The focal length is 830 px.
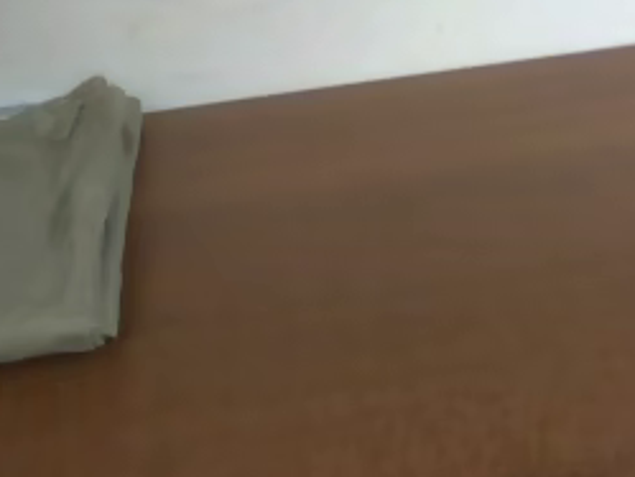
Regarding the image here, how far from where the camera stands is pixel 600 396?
0.34m

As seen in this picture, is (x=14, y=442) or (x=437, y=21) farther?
(x=437, y=21)

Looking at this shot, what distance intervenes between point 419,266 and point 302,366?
3.55 inches

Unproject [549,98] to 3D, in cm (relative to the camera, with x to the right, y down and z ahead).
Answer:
(15.8, -9.7, 57.2)

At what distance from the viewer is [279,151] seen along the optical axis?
0.55m

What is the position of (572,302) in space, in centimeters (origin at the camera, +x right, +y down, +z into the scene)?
(11.6, 2.9, 39.0)

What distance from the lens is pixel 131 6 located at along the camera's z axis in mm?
574

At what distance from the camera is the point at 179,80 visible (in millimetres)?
608

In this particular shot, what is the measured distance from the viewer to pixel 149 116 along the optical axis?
2.018ft

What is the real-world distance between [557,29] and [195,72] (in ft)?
0.89

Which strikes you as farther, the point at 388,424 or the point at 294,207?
the point at 294,207

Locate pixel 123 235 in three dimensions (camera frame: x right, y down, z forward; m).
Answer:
(-0.107, -0.002, 0.451)

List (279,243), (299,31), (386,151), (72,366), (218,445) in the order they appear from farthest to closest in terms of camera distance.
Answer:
(299,31) → (386,151) → (279,243) → (72,366) → (218,445)

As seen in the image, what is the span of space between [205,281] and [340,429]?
127 millimetres

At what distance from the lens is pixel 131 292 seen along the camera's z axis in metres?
0.43

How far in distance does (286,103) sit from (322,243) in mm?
189

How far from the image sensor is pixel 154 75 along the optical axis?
603mm

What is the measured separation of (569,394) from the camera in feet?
1.12

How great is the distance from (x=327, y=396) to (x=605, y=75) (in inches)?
14.30

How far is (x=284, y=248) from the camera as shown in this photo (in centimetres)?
44.9

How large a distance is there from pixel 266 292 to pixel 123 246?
0.10 meters

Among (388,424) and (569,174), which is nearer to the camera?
(388,424)

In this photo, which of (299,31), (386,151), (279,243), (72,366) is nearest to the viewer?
(72,366)
